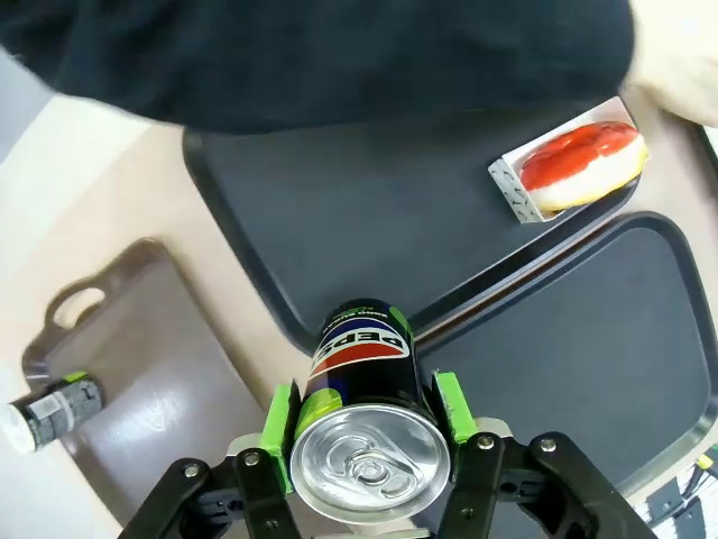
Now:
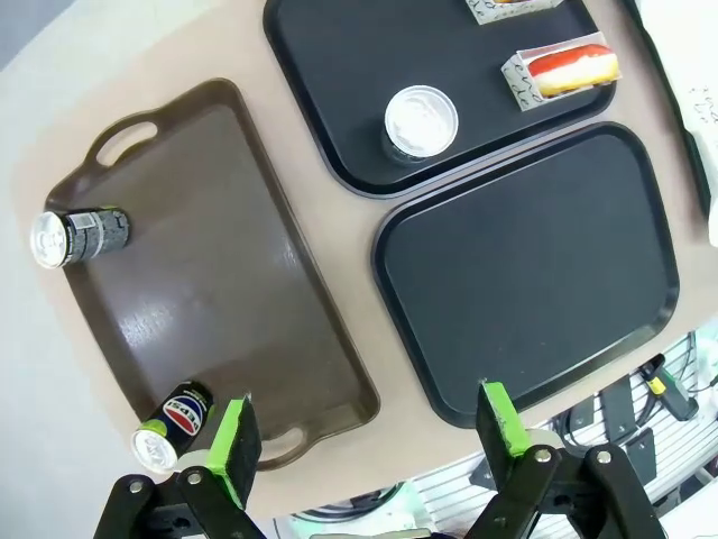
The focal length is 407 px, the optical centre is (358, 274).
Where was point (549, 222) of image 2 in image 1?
[565, 357]
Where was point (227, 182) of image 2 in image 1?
[182, 351]
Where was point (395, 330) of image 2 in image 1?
hidden
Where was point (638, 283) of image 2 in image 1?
[677, 395]
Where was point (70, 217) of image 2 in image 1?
[30, 407]
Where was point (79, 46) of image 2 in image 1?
[22, 191]
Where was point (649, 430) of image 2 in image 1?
[696, 499]
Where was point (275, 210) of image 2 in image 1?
[237, 380]
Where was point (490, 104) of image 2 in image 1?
[478, 222]
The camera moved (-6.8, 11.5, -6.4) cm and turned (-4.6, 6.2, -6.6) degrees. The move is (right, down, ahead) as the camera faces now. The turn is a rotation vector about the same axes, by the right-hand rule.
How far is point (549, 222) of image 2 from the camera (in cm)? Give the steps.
Same point in image 1: (565, 357)
Lens distortion: too large to triangulate
Depth ≈ 39.2 cm
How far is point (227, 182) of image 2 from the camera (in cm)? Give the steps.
Same point in image 1: (182, 351)
Lens distortion: too large to triangulate
Depth ≈ 39.2 cm
